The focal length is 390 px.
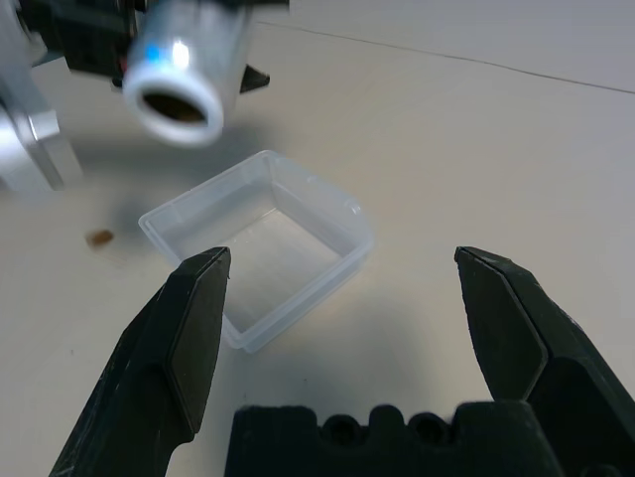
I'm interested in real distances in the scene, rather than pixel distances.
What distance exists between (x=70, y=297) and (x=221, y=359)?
0.125 metres

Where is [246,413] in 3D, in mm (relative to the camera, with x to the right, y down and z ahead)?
(-10, 27, 61)

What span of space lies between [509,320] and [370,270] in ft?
0.511

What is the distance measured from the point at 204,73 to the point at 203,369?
0.142 m

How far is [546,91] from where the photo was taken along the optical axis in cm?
36.9

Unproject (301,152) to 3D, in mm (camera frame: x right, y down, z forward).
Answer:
(-9, -77, 351)

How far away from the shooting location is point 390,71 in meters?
0.448

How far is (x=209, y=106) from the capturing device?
188mm

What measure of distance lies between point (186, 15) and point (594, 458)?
0.212 metres

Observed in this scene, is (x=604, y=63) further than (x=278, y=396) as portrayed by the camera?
Yes

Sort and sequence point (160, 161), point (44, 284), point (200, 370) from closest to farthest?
point (200, 370)
point (44, 284)
point (160, 161)

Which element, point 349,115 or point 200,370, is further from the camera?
point 349,115

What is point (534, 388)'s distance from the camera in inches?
3.13

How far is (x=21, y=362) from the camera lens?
0.229m

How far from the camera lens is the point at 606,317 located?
8.04 inches

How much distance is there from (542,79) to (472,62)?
8.0cm

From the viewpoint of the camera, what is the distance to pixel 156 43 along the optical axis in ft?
0.585

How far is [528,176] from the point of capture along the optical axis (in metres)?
0.288

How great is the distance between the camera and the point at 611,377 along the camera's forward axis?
0.232 ft

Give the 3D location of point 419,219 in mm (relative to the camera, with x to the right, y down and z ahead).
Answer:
(75, -13, 272)

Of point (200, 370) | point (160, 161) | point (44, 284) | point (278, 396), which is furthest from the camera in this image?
point (160, 161)

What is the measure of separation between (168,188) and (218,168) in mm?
47
